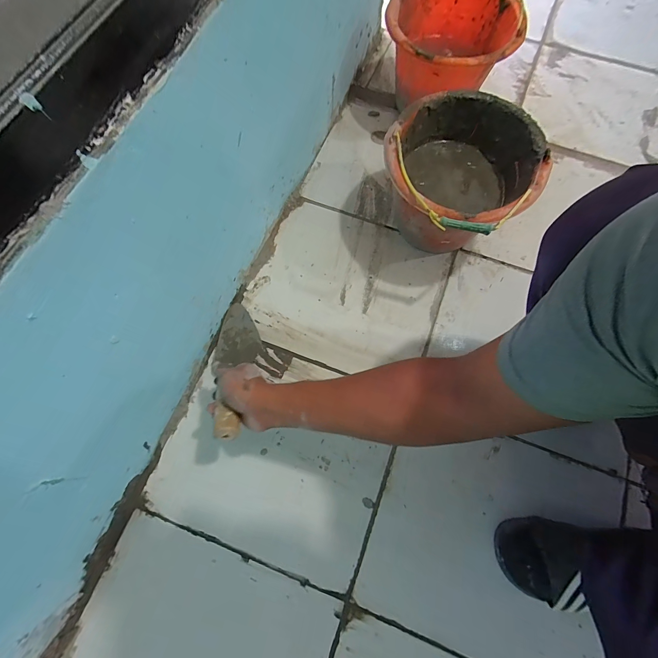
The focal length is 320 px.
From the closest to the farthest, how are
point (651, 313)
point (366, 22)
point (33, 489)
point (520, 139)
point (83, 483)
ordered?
point (651, 313)
point (33, 489)
point (83, 483)
point (520, 139)
point (366, 22)

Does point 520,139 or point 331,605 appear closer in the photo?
point 331,605

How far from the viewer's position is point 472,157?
67.1cm

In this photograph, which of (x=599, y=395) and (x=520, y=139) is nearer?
(x=599, y=395)

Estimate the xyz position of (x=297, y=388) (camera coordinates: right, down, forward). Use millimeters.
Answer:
(-42, 80, 433)

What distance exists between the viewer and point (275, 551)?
0.55 meters

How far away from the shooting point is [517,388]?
0.917 feet

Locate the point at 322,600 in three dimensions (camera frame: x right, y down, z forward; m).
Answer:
(-0.011, 0.443, 0.528)

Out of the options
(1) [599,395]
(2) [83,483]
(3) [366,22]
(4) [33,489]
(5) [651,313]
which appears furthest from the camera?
(3) [366,22]

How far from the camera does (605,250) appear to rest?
213mm

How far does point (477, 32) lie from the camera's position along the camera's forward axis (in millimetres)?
779

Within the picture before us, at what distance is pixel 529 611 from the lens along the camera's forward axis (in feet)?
1.71

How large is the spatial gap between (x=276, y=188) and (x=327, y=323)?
30.8cm

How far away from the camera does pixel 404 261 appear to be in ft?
2.35

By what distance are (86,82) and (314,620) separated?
740 mm

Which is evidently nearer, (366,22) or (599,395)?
(599,395)

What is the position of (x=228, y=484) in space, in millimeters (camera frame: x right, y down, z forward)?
(-181, 280, 582)

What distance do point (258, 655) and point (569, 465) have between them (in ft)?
2.00

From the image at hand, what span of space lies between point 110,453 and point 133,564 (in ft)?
0.70

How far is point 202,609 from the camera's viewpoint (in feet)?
1.73

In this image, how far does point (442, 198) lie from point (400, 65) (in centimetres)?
34.8

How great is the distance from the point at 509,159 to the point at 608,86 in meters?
0.59

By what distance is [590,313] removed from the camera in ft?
0.71
